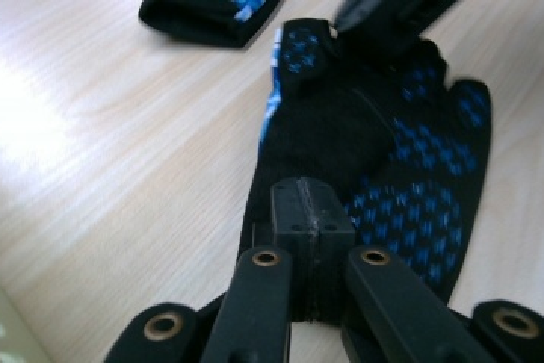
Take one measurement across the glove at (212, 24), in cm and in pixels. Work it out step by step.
Actual span ~ 6.8 cm
Edges: (147, 24), (262, 24)
Span in pixels = 262 - 147 = 115 px
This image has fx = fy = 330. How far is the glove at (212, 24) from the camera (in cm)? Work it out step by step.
Distance from the camera = focal length * actual span / span in pixels = 330 * 6.8 / 115 = 19.5 cm
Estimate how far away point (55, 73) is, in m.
0.199
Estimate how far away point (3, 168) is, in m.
0.163
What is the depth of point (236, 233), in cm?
13.5
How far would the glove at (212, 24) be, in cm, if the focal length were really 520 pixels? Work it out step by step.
Distance from the camera = focal length * actual span / span in pixels = 520 * 6.8 / 115 = 30.7 cm
